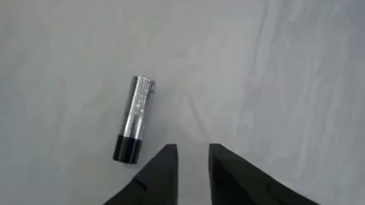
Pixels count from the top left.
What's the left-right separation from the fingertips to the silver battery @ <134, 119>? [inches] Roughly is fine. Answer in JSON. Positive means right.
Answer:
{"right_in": -1}
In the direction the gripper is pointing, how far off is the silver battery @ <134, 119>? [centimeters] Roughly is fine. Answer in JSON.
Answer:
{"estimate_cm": 4}
